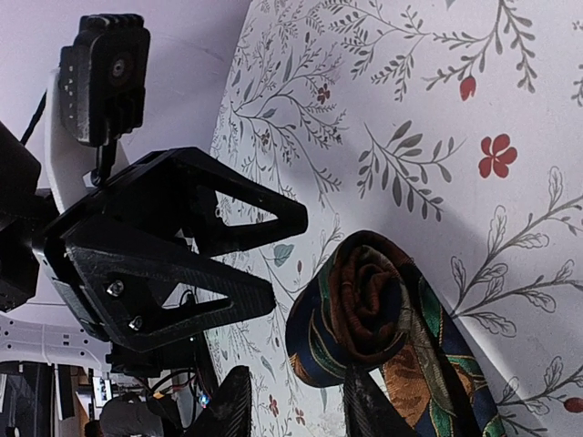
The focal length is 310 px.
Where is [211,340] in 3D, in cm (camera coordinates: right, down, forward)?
(-11.6, 17.6, 40.8)

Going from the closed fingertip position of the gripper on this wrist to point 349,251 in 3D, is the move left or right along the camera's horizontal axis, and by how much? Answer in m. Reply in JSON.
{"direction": "right", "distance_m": 0.021}

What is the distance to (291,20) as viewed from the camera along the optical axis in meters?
0.24

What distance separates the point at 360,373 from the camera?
0.08 metres

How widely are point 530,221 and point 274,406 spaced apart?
0.24 meters

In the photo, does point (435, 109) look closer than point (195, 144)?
Yes

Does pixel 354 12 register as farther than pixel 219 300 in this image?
Yes

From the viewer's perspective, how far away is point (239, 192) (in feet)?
0.49

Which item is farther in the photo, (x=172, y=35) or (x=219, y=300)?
(x=172, y=35)

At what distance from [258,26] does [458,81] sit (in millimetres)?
291

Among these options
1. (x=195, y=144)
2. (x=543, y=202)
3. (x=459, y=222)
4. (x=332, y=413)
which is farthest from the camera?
(x=195, y=144)

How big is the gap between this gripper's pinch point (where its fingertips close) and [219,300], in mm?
43

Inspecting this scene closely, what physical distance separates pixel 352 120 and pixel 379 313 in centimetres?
10.8

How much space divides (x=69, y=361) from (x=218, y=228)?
35.4 cm

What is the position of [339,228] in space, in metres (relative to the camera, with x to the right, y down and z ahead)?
(0.026, 0.007, 0.174)

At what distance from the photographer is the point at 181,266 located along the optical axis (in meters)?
0.10

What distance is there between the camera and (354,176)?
16.5cm

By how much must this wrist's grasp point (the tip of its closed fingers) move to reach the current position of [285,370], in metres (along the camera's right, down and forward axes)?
(-0.007, 0.067, 0.127)

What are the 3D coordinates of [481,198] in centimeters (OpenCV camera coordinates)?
(6.9, -0.7, 10.0)

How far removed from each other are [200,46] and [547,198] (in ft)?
1.58

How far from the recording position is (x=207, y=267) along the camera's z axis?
0.346 ft

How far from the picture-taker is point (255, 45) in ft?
1.04

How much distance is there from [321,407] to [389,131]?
6.76 inches

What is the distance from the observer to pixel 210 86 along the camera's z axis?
0.46 m

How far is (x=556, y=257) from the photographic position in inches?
2.88

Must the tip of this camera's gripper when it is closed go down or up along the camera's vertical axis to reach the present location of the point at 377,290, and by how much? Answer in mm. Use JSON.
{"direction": "up", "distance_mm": 24}

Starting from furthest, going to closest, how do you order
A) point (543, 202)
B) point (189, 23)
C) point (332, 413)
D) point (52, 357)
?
point (189, 23)
point (52, 357)
point (332, 413)
point (543, 202)
